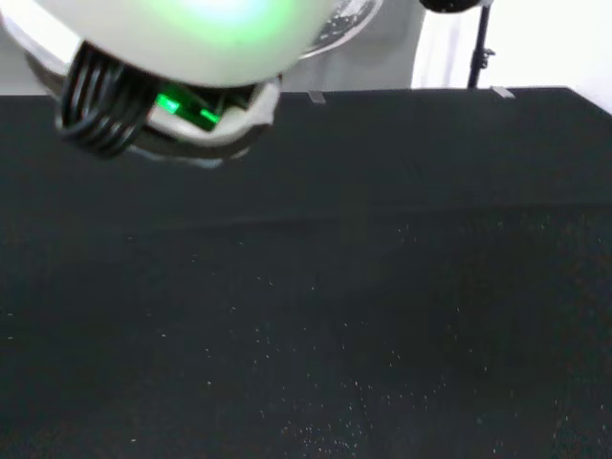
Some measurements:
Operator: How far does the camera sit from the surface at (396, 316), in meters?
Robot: In this image, the depth of the surface at (396, 316) is roughly 0.431m.
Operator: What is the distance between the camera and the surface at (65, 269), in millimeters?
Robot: The surface at (65, 269) has a depth from the camera of 458mm.
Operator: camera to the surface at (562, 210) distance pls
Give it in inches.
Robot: Along the camera's viewing axis, the surface at (562, 210) is 22.4in out.
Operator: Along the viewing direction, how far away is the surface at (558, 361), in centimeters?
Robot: The surface at (558, 361) lies at roughly 40.2cm from the camera.
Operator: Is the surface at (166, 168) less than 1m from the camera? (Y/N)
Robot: Y
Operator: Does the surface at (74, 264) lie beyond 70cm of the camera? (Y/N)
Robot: N
